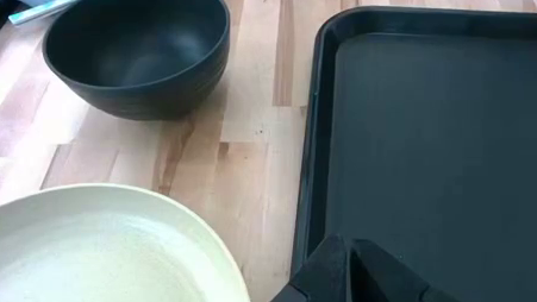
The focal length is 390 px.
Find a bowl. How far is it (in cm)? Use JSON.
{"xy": [136, 45], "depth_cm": 39.1}
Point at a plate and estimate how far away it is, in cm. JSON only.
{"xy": [91, 257], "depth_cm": 28.1}
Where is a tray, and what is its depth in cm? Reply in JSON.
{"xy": [498, 139], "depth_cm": 35.5}
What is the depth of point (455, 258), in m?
0.29
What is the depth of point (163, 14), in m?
0.39
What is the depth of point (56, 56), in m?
0.31
